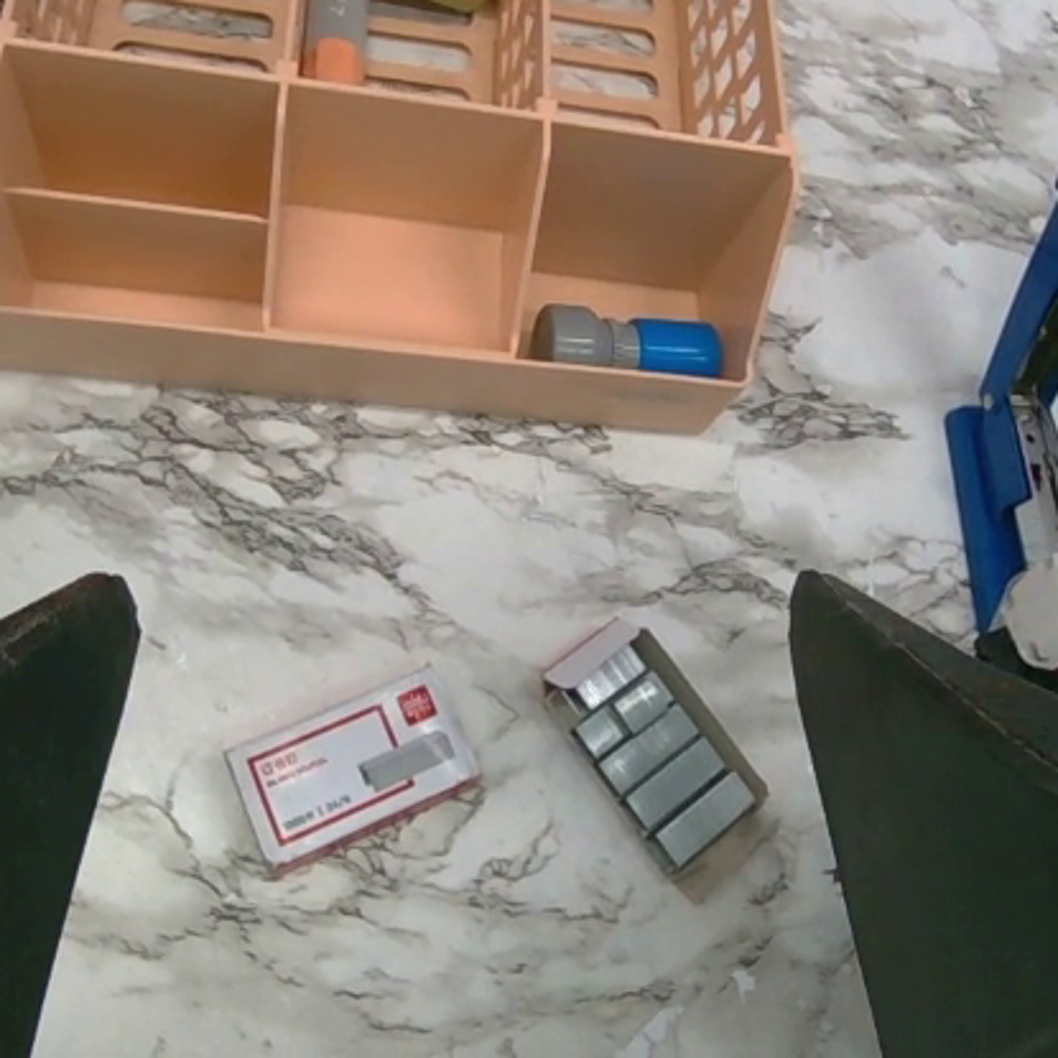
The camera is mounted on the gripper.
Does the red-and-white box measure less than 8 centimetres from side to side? Yes
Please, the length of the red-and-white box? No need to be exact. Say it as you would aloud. Seven centimetres
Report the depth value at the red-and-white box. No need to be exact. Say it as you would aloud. Thirty-three centimetres
